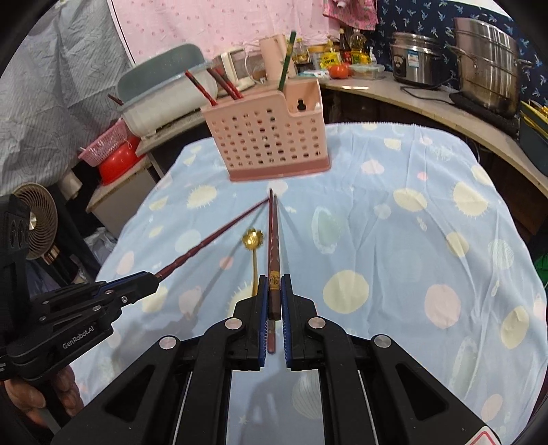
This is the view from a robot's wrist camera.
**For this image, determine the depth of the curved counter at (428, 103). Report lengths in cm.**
Somewhere near 45.4 centimetres.

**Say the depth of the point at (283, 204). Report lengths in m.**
0.303 metres from the camera.

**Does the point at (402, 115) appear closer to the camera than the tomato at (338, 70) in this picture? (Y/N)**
Y

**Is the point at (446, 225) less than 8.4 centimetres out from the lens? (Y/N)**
N

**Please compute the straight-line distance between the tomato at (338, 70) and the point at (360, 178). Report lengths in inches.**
They're about 31.7 inches apart.

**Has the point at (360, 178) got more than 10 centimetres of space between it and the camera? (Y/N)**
Y

